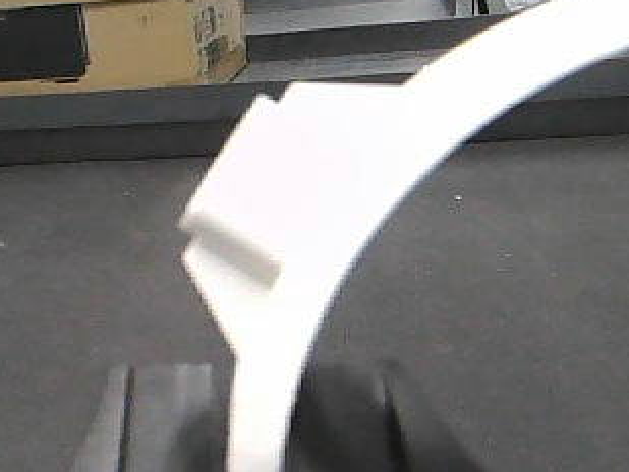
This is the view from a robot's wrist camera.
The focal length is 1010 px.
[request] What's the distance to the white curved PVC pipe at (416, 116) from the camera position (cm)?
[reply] 9.5 cm
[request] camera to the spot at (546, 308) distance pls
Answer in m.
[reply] 0.704 m
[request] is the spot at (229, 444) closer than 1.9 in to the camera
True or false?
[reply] false
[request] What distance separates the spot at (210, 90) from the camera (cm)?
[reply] 94.9 cm
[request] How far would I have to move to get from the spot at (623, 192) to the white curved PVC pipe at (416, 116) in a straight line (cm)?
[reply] 77.6 cm
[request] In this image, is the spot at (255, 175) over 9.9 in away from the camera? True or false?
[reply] false
